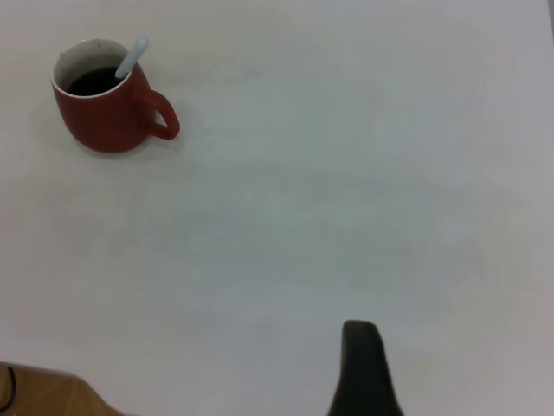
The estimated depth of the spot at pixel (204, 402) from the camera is 44.2 cm.
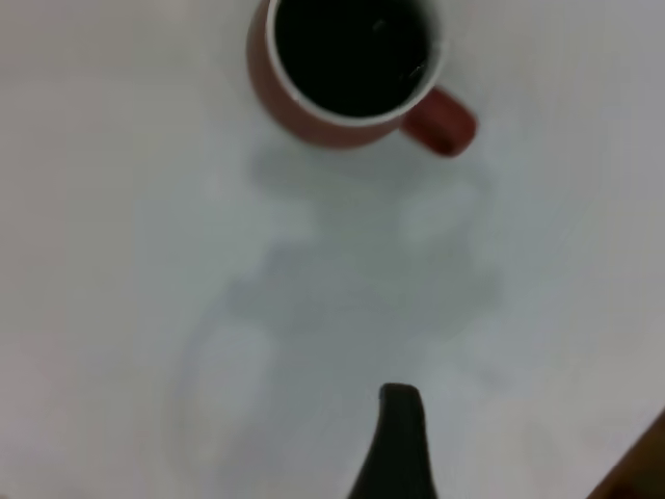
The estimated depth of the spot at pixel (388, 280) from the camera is 37.9 cm.
